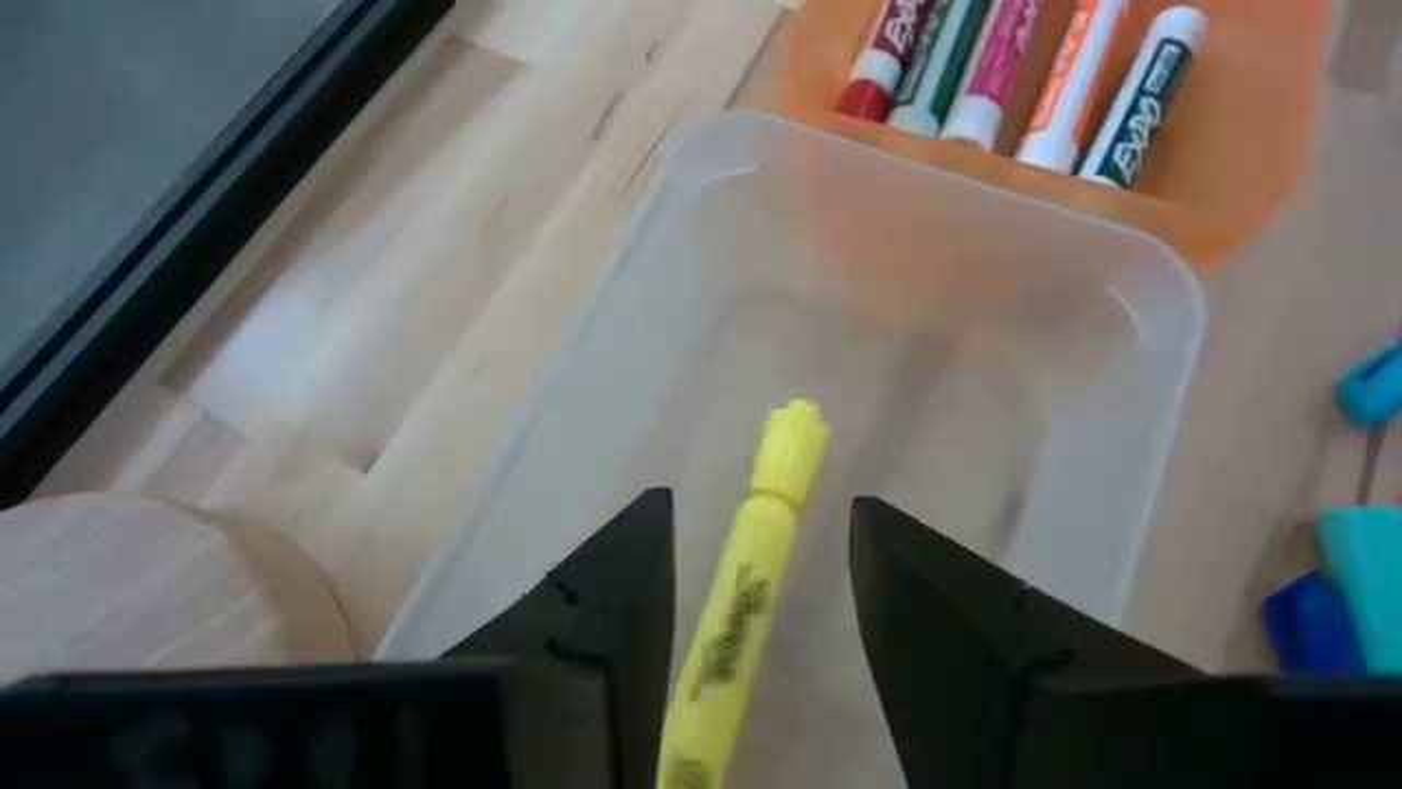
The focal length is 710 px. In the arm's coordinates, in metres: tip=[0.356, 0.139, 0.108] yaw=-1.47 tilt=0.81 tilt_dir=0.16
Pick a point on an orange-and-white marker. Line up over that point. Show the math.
Orange-and-white marker: pixel (1054, 141)
Where the gripper would land: (768, 626)
Gap right in the image: about 0.098 m
Gap up in the image: about 0.142 m
Image right, in the arm's axes = (cos(yaw), sin(yaw)) = (cos(-1.47), sin(-1.47)) = (0.101, -0.995)
Image up, in the arm's axes = (-sin(yaw), cos(yaw)) = (0.995, 0.101)
Move = gap right * image right + gap up * image up = 0.098 * (0.101, -0.995) + 0.142 * (0.995, 0.101) = (0.151, -0.083) m
New position = tip + move = (0.356, 0.139) + (0.151, -0.083) = (0.507, 0.056) m
Distance to move = sqrt(0.151^2 + (-0.083)^2) = 0.172 m
Lined up to begin with (within 0.02 m)? 0.172 >= 0.02, so no
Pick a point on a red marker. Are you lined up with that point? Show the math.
Red marker: pixel (883, 62)
Where the gripper would land: (768, 626)
Gap right in the image: about 0.047 m
Gap up in the image: about 0.181 m
Image right, in the arm's axes = (cos(yaw), sin(yaw)) = (cos(-1.47), sin(-1.47)) = (0.101, -0.995)
Image up, in the arm's axes = (-sin(yaw), cos(yaw)) = (0.995, 0.101)
Move = gap right * image right + gap up * image up = 0.047 * (0.101, -0.995) + 0.181 * (0.995, 0.101) = (0.185, -0.028) m
New position = tip + move = (0.356, 0.139) + (0.185, -0.028) = (0.541, 0.111) m
Distance to move = sqrt(0.185^2 + (-0.028)^2) = 0.187 m
Lined up (within 0.02 m)? 0.187 >= 0.02, so no
